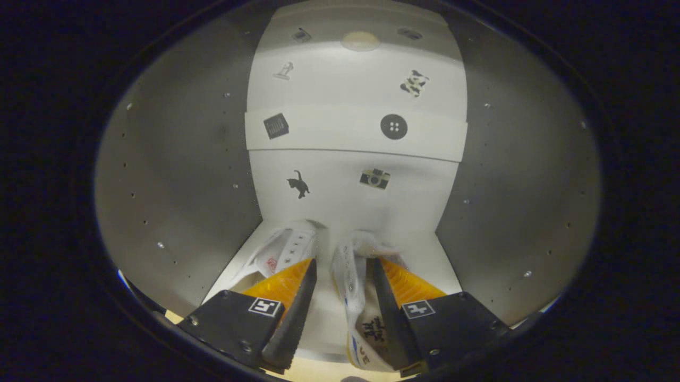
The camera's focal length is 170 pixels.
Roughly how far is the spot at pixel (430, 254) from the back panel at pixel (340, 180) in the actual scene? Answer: ~19.6 cm
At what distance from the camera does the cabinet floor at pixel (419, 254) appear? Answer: Close to 23.5 cm.
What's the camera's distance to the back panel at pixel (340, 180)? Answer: Estimated at 24.3 cm.
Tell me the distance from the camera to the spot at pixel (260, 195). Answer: 26.4 cm.
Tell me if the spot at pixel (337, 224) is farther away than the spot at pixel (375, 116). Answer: Yep
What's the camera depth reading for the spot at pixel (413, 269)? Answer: 20.9 cm from the camera.
